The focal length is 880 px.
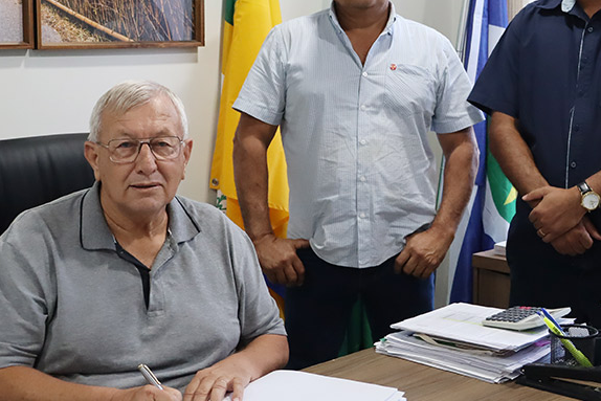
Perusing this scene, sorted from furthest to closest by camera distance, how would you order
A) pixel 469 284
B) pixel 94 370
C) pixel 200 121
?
pixel 469 284 > pixel 200 121 > pixel 94 370

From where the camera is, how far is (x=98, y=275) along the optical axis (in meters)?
1.62

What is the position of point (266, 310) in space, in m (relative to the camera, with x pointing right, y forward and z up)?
(-0.07, 1.78, -0.22)

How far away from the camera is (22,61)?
2.43 metres

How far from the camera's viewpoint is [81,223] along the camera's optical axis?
1.65m

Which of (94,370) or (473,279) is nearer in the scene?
(94,370)

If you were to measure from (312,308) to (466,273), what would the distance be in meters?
1.09

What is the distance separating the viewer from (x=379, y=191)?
7.84 feet

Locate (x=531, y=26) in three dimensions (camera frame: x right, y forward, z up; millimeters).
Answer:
(591, 2229, 445)

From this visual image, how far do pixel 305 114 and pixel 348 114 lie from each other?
0.39ft

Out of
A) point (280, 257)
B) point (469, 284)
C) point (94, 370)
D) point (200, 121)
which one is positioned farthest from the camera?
point (469, 284)

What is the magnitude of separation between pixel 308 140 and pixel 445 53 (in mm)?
478

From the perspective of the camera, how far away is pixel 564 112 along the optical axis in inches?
83.4

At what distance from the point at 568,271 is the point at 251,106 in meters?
0.95

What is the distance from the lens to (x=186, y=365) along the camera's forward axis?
165 centimetres

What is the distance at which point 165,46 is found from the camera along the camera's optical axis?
2.74 meters

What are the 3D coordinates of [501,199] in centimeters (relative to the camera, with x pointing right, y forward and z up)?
(75, 326, 0)

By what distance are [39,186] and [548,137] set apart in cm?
120

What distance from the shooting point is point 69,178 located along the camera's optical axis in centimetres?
193

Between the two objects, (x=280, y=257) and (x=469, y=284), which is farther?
(x=469, y=284)

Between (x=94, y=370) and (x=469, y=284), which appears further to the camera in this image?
(x=469, y=284)

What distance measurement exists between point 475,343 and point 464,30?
6.14 feet

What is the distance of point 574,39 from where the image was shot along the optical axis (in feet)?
7.02
